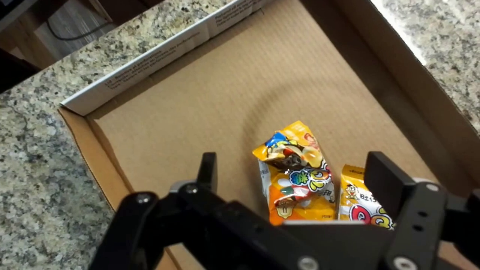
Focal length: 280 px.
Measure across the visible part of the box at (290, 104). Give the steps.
True span ≈ 36.5 cm
Opposite edges: (69, 128), (440, 88)
Span in pixels = sqrt((440 - 69)^2 + (128 - 88)^2) = 373 px
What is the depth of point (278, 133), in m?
0.270
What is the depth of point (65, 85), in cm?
31.0
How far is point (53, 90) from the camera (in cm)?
30.9
